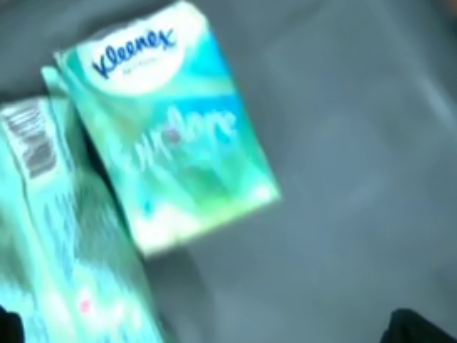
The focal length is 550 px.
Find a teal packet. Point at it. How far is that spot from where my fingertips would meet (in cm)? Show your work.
Where the fingertips would meet: at (191, 334), depth ≈ 9.5 cm
Teal packet: at (145, 78), depth ≈ 17.7 cm
Ahead = object depth - fingertip depth = 17.7 - 9.5 = 8.2 cm
Right of the fingertips ≈ -1.6 cm
Down from the fingertips ≈ -5.4 cm
Distance = √(ahead² + right² + down²) = √(8.2² + (-1.6)² + (-5.4)²) = 9.9 cm
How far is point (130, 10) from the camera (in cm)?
21.2
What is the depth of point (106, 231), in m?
0.185
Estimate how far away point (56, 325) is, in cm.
18.4
